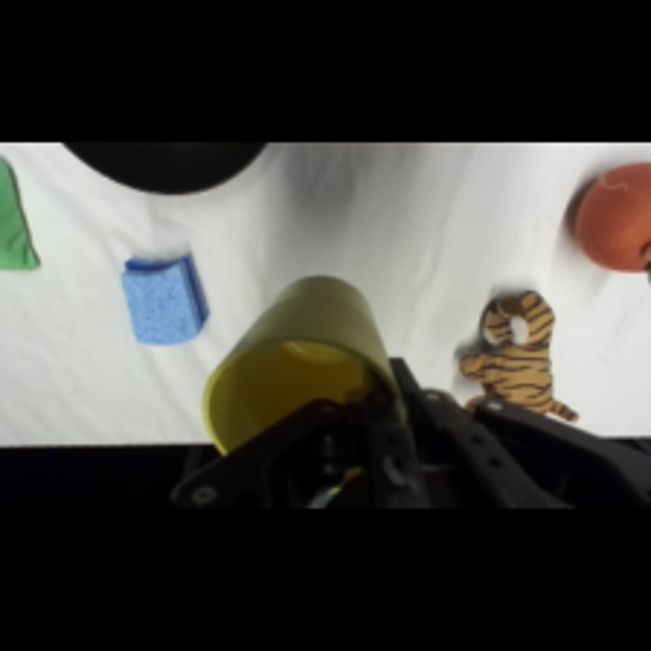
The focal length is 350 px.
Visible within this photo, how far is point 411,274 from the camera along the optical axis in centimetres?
36.2

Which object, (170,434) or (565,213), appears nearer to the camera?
(565,213)

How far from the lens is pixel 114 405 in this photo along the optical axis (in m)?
0.412

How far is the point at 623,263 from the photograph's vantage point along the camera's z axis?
302 millimetres

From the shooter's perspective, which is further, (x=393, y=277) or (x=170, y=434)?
(x=170, y=434)

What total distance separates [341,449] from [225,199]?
277mm

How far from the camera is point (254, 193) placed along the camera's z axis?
1.041 feet

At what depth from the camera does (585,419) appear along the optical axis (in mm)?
474

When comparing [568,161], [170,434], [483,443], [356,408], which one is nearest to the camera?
[483,443]

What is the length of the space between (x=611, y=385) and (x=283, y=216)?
459 millimetres

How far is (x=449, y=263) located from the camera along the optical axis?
14.14 inches

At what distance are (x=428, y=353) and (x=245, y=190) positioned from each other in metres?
0.261

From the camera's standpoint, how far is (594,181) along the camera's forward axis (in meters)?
0.332

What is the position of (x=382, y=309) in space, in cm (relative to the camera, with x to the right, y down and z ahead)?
(5.9, -2.2, 37.7)

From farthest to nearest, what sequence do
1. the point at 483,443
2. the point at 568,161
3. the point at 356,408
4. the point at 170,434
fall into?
the point at 170,434
the point at 568,161
the point at 356,408
the point at 483,443

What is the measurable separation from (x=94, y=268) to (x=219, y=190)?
146 mm

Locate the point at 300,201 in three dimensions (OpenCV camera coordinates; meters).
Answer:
(-0.024, -0.118, 0.323)

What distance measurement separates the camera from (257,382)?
0.567 ft

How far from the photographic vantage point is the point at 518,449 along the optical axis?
0.345 feet

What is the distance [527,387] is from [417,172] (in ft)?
0.777

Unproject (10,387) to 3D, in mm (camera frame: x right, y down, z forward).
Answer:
(-353, 65, 392)

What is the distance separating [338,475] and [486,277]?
322 millimetres
